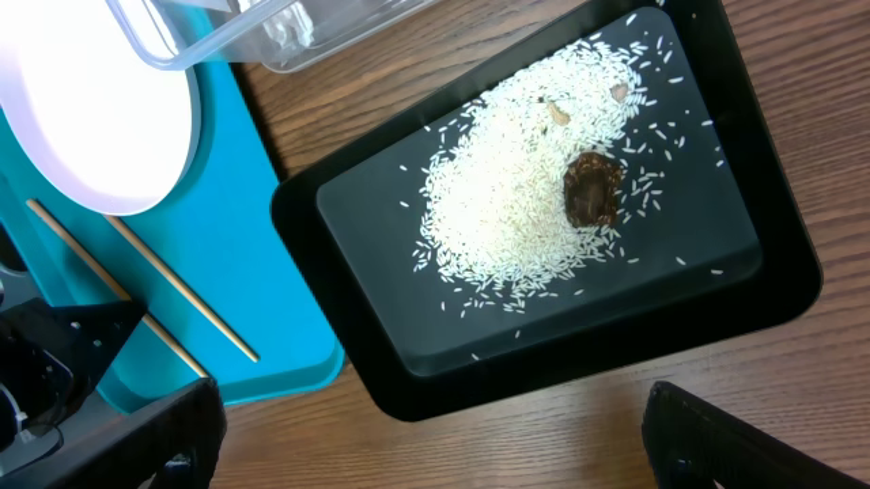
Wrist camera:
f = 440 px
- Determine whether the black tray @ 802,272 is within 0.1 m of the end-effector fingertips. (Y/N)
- N
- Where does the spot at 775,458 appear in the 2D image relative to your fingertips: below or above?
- below
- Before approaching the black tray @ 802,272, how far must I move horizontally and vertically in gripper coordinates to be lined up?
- 0.189 m right and 0.035 m down
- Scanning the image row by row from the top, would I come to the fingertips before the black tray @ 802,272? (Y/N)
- N
